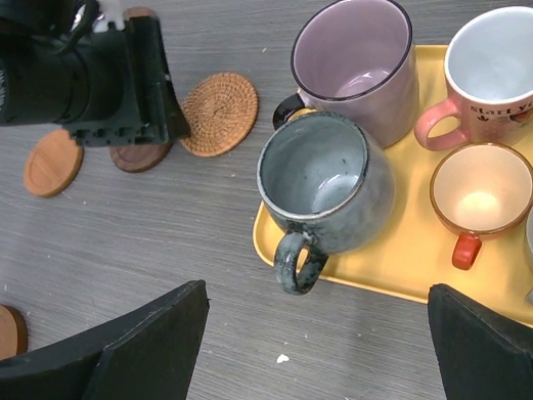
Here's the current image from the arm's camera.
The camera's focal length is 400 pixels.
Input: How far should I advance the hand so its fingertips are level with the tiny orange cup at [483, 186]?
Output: 0.139 m
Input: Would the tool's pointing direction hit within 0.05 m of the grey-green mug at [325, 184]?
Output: no
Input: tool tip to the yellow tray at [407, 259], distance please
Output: 0.181 m
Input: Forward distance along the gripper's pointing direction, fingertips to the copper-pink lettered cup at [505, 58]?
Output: 0.195 m
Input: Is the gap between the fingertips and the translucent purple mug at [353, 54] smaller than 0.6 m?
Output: yes
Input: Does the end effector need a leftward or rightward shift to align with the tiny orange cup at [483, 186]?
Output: right
